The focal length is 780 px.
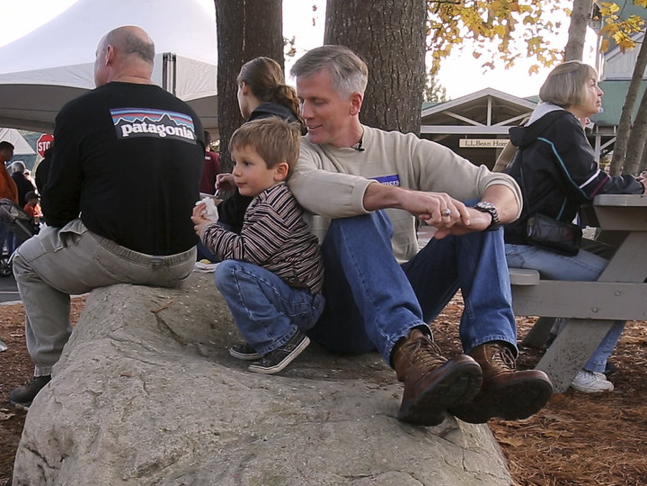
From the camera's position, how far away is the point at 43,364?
12.6 ft

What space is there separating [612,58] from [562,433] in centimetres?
2545

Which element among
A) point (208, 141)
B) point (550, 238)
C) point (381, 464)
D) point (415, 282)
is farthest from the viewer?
point (208, 141)

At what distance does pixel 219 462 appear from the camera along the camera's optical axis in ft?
7.21

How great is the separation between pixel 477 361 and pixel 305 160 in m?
1.09

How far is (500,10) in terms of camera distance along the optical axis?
36.2 feet

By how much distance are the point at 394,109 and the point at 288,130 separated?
1.73 meters

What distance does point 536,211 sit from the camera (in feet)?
13.5

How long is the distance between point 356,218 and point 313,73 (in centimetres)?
75

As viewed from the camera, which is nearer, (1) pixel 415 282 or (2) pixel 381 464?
(2) pixel 381 464

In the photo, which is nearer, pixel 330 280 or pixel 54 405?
pixel 54 405

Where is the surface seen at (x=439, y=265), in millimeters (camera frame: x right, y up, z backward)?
(450, -85, -3010)

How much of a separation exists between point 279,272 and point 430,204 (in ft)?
2.22

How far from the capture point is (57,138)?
3.56m

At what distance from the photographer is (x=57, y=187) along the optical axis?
3577 mm

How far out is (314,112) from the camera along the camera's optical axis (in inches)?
125

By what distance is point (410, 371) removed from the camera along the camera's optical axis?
2.37m

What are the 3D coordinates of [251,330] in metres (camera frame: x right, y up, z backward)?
(-0.27, -0.33, -2.91)

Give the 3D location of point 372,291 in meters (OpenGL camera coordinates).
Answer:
(0.16, -0.16, -2.60)

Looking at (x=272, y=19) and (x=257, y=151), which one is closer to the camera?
(x=257, y=151)

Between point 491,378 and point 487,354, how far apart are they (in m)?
0.14

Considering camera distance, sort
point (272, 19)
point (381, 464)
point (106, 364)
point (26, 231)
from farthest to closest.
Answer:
point (272, 19) > point (26, 231) > point (106, 364) > point (381, 464)

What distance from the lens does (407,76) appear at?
464 cm
